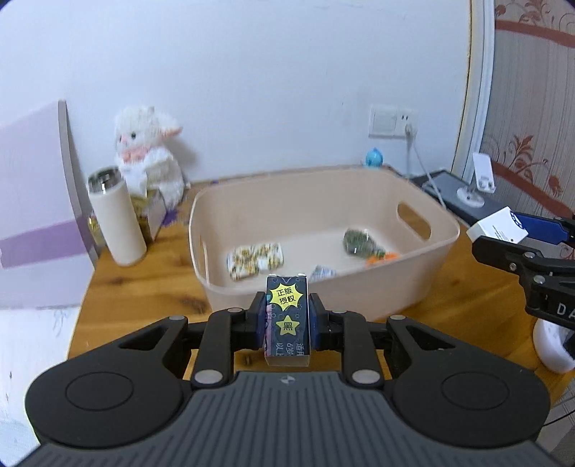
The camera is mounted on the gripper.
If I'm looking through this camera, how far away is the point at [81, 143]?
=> 48.8 cm from the camera.
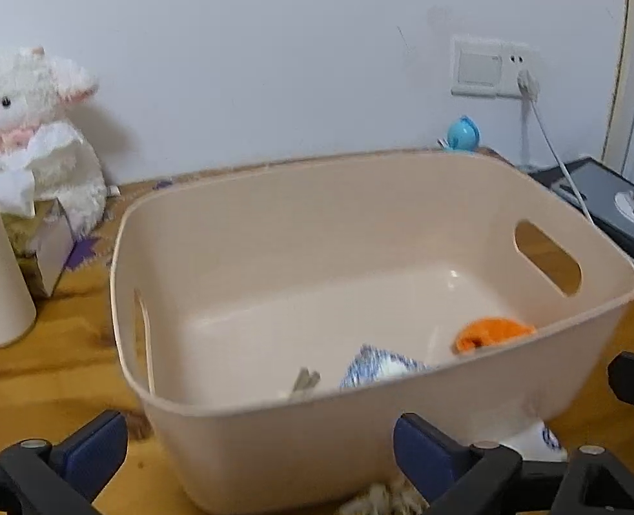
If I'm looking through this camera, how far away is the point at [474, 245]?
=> 40.8 cm from the camera.
